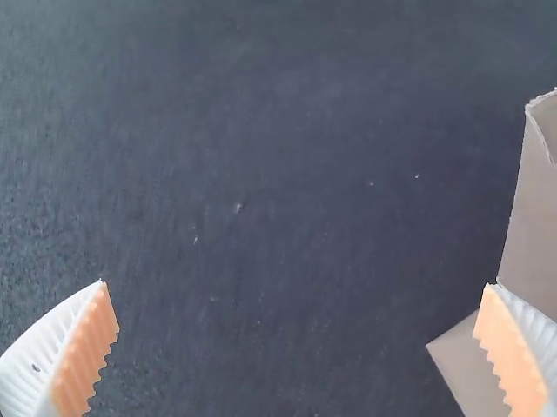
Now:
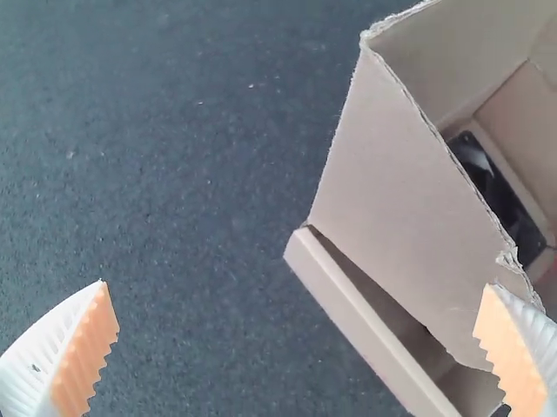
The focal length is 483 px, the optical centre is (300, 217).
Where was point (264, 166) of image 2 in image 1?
[421, 253]
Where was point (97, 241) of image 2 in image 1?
[258, 296]
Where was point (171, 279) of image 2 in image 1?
[327, 342]
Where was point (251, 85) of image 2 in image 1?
[415, 177]
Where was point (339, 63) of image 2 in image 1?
[488, 170]
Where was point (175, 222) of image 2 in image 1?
[338, 292]
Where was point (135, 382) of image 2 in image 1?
out of view
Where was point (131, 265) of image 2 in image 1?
[290, 324]
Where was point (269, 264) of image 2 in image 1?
[416, 340]
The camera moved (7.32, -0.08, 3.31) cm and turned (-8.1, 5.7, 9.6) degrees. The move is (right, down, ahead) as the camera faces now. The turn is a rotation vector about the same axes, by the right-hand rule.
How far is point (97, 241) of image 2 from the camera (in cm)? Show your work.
Match in image 1: (258, 296)
Lens distortion: too large to triangulate
Estimated depth ≈ 27.4 cm
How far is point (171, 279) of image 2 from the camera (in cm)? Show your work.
Match in image 1: (327, 342)
Lens distortion: too large to triangulate
Estimated depth ≈ 27.4 cm
